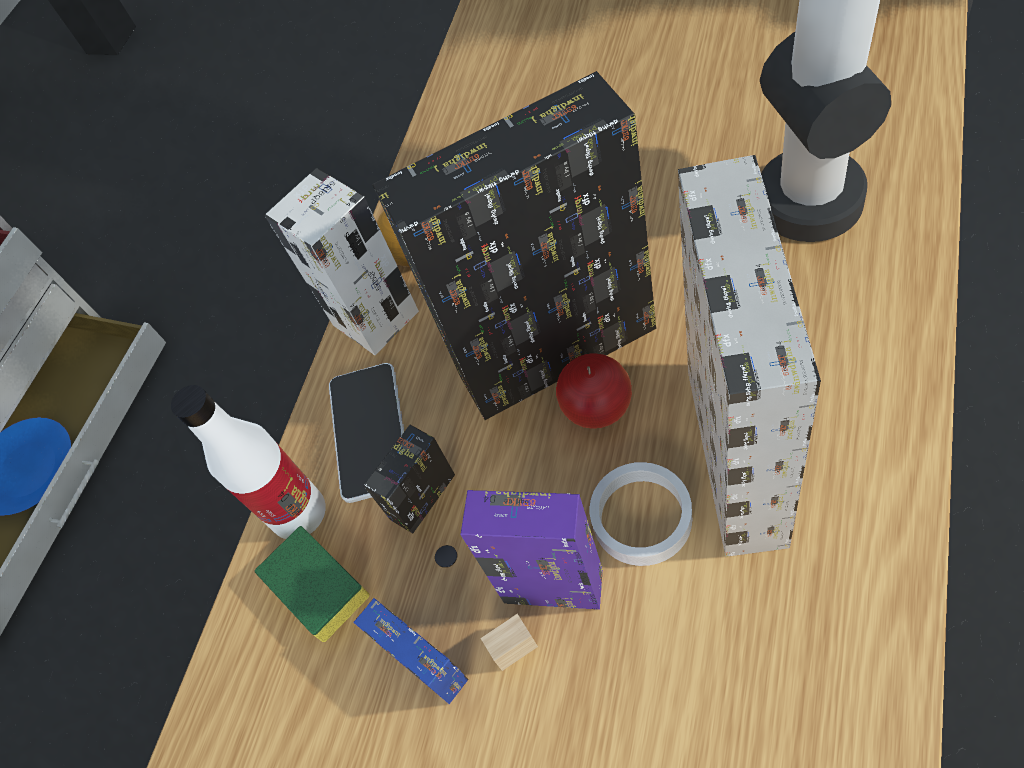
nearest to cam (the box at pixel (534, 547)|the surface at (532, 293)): box at pixel (534, 547)
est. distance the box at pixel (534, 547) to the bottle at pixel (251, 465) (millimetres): 267
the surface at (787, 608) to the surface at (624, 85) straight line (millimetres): 682
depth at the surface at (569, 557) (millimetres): 723
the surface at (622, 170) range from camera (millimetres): 763
